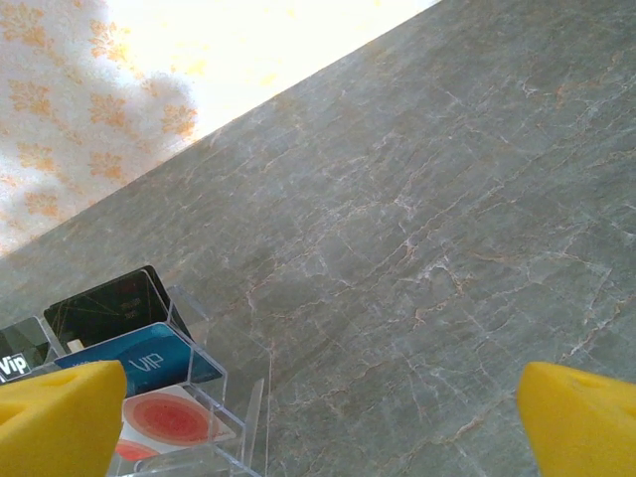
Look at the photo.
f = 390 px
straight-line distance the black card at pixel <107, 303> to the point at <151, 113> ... 40.3 cm.
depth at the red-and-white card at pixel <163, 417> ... 22.1 cm.
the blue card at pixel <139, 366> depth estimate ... 22.4 cm.
